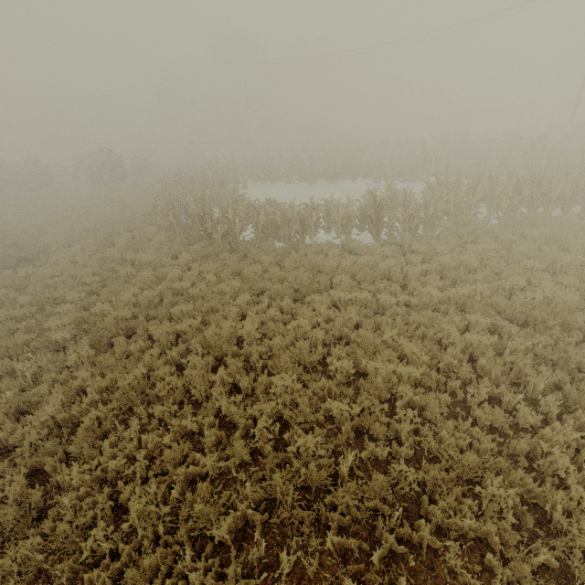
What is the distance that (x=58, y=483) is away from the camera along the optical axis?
501 cm

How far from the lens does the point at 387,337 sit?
662 centimetres

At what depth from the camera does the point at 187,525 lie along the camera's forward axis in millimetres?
4297

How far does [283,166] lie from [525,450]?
29571 millimetres

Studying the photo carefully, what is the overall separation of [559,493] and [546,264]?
7.08 meters

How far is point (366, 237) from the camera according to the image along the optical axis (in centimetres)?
1352

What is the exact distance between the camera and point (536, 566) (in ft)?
11.2

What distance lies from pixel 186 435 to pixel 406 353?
4787mm

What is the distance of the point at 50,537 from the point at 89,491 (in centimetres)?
65

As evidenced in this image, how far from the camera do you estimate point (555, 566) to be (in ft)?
11.5

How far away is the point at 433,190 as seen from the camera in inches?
532

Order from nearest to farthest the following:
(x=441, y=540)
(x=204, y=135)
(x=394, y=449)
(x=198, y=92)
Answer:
(x=441, y=540), (x=394, y=449), (x=204, y=135), (x=198, y=92)

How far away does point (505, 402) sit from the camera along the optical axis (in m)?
5.36

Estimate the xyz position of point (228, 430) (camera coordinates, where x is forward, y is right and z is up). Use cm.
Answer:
(556, -122, -261)

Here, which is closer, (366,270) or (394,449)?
(394,449)

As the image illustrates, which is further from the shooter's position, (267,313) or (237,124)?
(237,124)

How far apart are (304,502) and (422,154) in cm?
2431

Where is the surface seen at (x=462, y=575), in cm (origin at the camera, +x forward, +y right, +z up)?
(357, 207, -345)

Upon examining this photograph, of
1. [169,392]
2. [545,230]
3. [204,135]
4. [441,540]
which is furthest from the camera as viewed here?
[204,135]

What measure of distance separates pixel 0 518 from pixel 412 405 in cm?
685

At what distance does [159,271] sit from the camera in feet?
34.0

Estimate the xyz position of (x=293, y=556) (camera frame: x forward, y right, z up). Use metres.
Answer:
(3.88, 0.02, -3.50)

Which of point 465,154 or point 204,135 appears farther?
point 204,135
